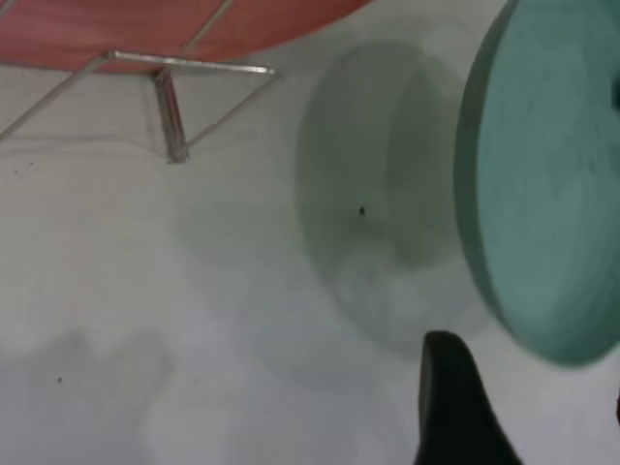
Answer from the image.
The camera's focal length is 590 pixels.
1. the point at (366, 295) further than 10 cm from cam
Yes.
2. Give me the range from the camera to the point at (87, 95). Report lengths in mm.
Roughly 199 mm.
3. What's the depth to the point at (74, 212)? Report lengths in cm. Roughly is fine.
Looks like 19 cm.
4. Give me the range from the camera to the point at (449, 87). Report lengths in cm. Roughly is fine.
I'd estimate 29 cm.
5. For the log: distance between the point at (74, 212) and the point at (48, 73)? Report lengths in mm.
They're about 46 mm apart.
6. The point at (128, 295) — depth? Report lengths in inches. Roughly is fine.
8 in or so.
